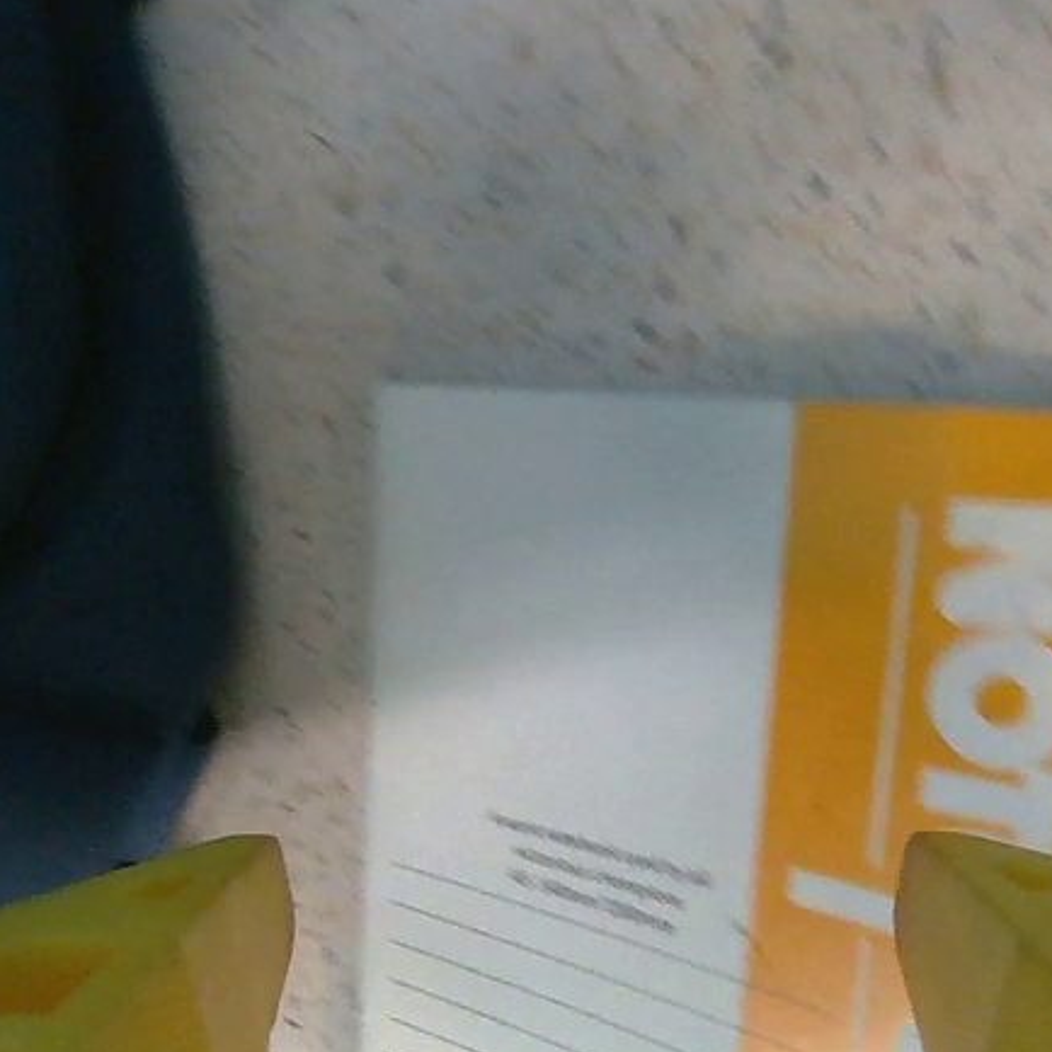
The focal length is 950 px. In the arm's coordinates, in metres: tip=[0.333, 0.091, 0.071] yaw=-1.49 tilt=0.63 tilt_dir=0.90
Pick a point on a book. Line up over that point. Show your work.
Book: pixel (706, 648)
Spot straight below the gripper: (774, 740)
Offset right in the image ≈ -0.011 m
Offset up in the image ≈ 0.014 m
Image right, in the arm's axes = (cos(yaw), sin(yaw)) = (cos(-1.49), sin(-1.49)) = (0.081, -0.997)
Image up, in the arm's axes = (-sin(yaw), cos(yaw)) = (0.997, 0.081)
Move = offset right × image right + offset up × image up = -0.011 × (0.081, -0.997) + 0.014 × (0.997, 0.081) = (0.013, 0.012) m
New position = tip + move = (0.333, 0.091) + (0.013, 0.012) = (0.346, 0.103) m
Length of the move = √(0.013² + 0.012²) = 0.018 m
Lined up already (within 0.02 m)? 0.018 < 0.02, so yes
